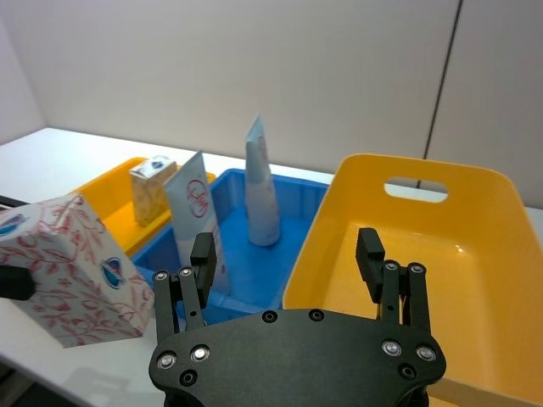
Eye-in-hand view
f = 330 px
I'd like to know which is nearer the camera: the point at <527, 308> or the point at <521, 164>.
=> The point at <527, 308>
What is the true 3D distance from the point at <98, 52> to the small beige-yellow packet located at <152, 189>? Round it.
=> Around 16 inches
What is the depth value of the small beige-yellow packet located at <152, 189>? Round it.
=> Around 17 inches
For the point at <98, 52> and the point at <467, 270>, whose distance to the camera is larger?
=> The point at <98, 52>
